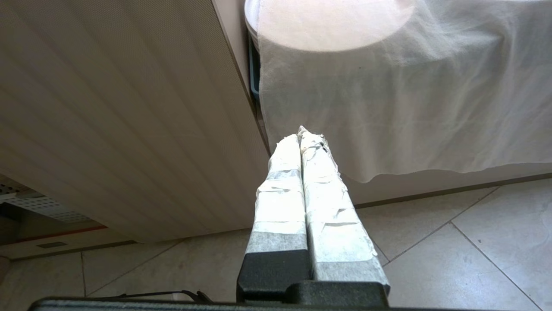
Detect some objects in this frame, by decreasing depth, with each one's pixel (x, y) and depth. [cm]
1. white perforated basket: [44, 205], 66.7 cm
2. dark plastic tray: [254, 59], 38.8 cm
3. white cloth: [395, 87], 36.9 cm

